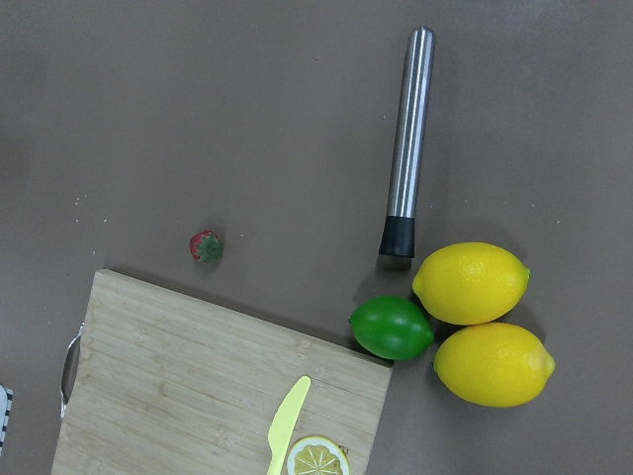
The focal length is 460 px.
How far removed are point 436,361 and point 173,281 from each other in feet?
0.918

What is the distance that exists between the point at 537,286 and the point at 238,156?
12.11 inches

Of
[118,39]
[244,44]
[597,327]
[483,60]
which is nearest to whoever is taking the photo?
[597,327]

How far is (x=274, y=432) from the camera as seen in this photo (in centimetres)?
43.4

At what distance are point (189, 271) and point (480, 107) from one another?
1.076ft

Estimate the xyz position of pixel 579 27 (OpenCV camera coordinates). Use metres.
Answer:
(0.224, -0.179, 0.389)

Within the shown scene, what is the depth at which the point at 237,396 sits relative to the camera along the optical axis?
44.7cm

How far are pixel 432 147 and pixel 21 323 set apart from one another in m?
0.507

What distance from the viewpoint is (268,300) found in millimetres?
459

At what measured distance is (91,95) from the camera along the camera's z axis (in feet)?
1.706

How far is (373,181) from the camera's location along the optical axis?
433 mm

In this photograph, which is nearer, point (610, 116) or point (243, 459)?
point (610, 116)

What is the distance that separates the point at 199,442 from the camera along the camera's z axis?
17.92 inches

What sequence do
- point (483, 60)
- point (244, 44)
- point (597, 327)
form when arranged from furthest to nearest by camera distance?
1. point (244, 44)
2. point (483, 60)
3. point (597, 327)

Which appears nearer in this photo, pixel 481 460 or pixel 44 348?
pixel 481 460

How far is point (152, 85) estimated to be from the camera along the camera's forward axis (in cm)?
49.9

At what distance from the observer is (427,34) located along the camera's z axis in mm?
404

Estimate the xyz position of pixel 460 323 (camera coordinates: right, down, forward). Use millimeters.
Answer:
(115, 70, 368)

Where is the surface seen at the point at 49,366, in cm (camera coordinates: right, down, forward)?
(-31.0, 15.1, 52.8)

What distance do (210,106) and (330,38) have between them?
142mm

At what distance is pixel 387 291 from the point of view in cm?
42.7

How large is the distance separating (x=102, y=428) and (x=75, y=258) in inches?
7.44

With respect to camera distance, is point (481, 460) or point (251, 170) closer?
point (481, 460)
